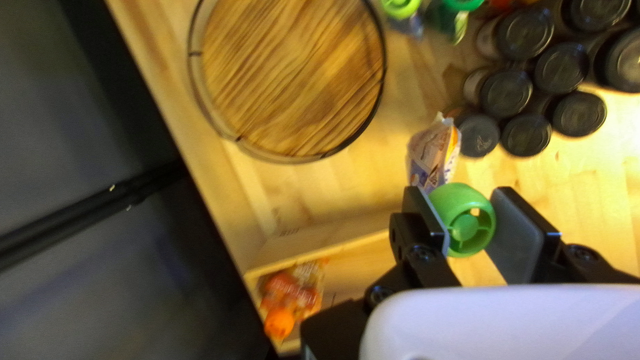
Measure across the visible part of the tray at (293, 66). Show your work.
True size ≈ 24.6 cm
Opposite edges: (191, 81), (384, 81)
Size in the image = 384 − 191 = 193 px
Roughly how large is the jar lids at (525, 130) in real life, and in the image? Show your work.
True size ≈ 4.1 cm
Opposite edges: (525, 113), (525, 156)
Size in the image = 156 − 113 = 43 px
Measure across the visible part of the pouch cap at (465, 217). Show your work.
True size ≈ 3.1 cm
Opposite edges: (454, 182), (477, 252)
Size in the image = √((477 − 454)² + (252 − 182)²) = 74 px
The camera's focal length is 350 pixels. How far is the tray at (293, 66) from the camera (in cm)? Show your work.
Depth = focal length × true size / size in the image = 350 × 24.6 / 193 = 44.6 cm
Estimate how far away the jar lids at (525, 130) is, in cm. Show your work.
Depth = focal length × true size / size in the image = 350 × 4.1 / 43 = 33.4 cm
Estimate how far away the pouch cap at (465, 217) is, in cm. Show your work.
Depth = focal length × true size / size in the image = 350 × 3.1 / 74 = 14.7 cm
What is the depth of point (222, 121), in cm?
46.9
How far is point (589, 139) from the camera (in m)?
0.413
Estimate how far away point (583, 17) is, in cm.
28.9
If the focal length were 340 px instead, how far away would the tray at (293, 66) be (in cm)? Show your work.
Depth = focal length × true size / size in the image = 340 × 24.6 / 193 = 43.3 cm
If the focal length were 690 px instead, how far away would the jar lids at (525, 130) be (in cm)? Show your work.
Depth = focal length × true size / size in the image = 690 × 4.1 / 43 = 65.8 cm
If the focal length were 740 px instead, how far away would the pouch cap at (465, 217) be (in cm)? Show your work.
Depth = focal length × true size / size in the image = 740 × 3.1 / 74 = 31.0 cm
